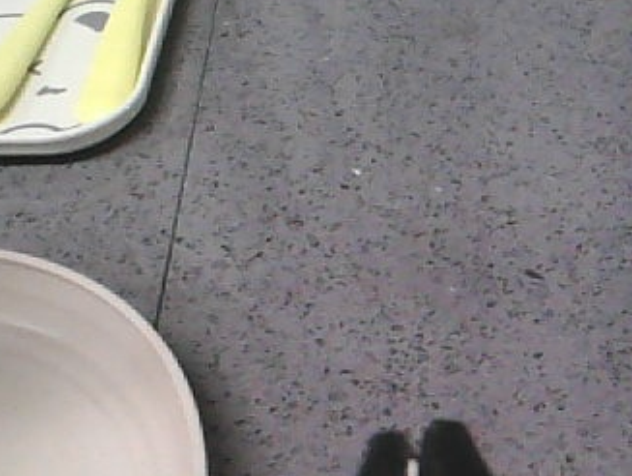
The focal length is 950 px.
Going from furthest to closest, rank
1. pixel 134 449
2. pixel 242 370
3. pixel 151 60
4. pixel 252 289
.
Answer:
pixel 151 60 > pixel 252 289 > pixel 242 370 > pixel 134 449

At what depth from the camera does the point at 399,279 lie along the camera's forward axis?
320 millimetres

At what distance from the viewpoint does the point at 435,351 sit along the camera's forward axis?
298 mm

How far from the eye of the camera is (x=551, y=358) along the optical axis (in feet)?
0.95

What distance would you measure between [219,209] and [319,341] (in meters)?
0.07

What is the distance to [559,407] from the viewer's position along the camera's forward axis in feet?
0.91

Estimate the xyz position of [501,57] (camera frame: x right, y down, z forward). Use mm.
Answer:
(80, -78, 404)

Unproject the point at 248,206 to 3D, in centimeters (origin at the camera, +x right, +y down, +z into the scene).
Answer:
(-2.4, -1.2, 35.2)

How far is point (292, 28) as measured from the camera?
431 mm

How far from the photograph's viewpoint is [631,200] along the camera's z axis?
337 millimetres

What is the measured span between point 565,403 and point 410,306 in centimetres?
6.0

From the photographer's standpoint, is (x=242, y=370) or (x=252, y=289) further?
(x=252, y=289)

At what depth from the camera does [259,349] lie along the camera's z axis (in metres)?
0.30

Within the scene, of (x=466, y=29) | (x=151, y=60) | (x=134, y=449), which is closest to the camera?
(x=134, y=449)

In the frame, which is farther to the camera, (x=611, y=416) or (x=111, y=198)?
(x=111, y=198)

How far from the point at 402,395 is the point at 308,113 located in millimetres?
143

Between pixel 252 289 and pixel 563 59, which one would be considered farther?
pixel 563 59

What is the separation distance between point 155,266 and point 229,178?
4.8cm

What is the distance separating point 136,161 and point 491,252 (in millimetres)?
142

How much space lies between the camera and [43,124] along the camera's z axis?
1.272ft

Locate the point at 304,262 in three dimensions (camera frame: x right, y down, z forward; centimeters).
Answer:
(-0.4, 0.8, 33.0)

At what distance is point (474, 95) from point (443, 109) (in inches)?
0.61

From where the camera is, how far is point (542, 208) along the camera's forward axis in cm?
33.7
